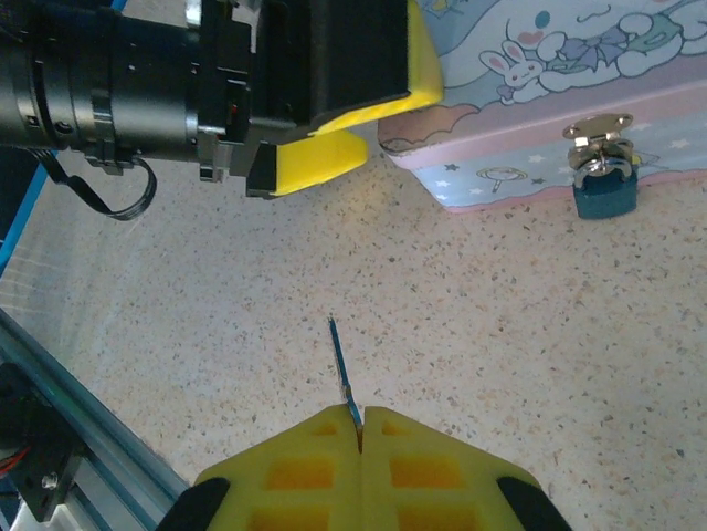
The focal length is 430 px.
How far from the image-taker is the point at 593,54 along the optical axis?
0.504 ft

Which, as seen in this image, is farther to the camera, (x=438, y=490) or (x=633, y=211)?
(x=633, y=211)

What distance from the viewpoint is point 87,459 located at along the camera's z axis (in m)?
0.365

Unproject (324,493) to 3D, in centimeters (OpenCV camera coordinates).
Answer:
(-0.4, 3.2, 6.1)

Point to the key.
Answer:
(340, 360)

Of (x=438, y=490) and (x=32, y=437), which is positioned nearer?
(x=438, y=490)

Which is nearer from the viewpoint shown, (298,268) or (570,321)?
(570,321)

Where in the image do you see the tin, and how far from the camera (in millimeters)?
(519,149), 176 millimeters

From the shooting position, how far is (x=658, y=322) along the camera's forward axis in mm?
184

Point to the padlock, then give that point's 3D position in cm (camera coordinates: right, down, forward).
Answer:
(604,188), at (10.8, -3.5, 18.5)

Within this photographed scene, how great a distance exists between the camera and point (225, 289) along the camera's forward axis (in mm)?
331

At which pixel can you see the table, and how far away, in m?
[554,364], 0.200 m

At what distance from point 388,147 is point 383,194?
8.8 centimetres

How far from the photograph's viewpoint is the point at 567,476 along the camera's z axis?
0.609 ft

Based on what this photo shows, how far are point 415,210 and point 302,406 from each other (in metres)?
0.139

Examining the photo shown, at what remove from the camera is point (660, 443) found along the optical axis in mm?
173

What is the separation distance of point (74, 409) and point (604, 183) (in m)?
0.454

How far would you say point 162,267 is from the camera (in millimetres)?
383

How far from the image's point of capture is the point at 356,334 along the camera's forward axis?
0.855 ft

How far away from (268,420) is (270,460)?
220mm

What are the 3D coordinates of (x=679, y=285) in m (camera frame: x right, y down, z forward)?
(0.139, 0.007, 0.183)
